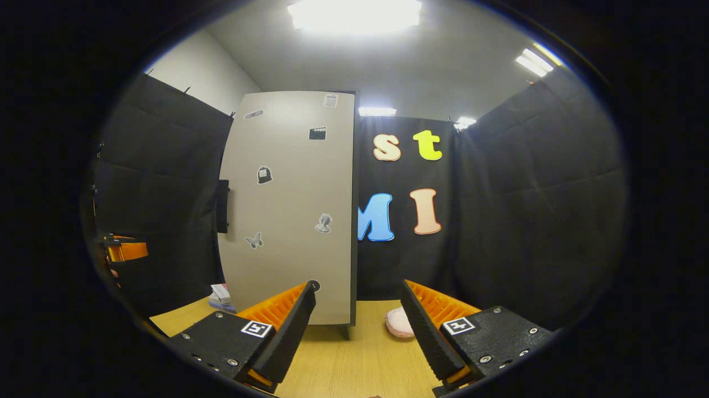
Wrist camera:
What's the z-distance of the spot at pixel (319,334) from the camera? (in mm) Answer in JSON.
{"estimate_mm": 438}
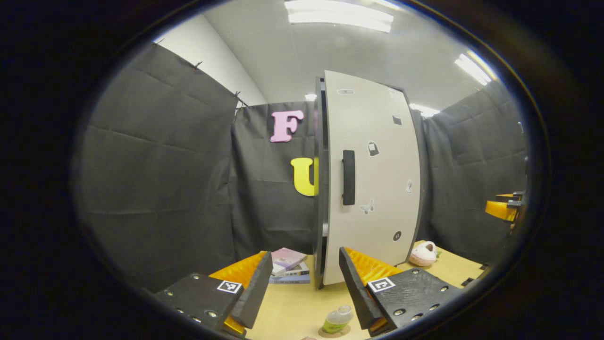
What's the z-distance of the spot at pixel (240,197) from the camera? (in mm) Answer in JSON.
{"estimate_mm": 1135}
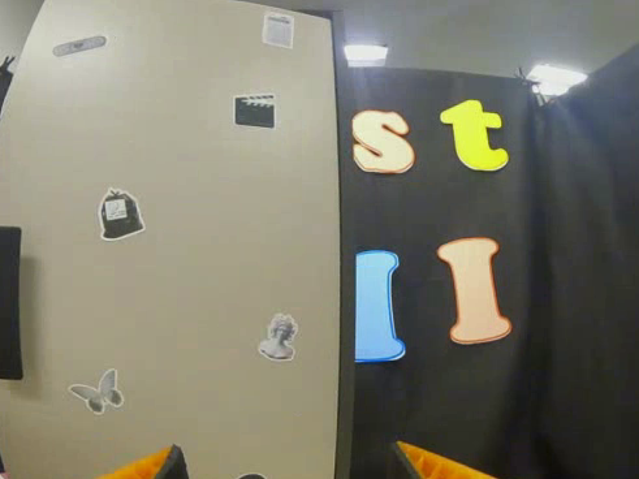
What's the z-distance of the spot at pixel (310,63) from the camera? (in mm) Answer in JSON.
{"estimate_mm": 440}
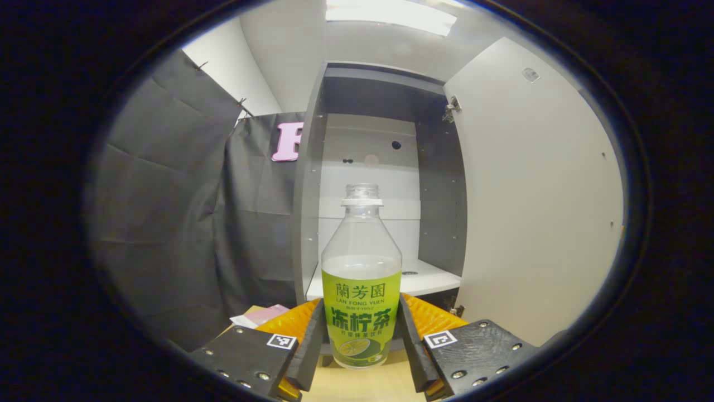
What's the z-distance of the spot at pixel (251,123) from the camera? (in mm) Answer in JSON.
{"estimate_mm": 1079}
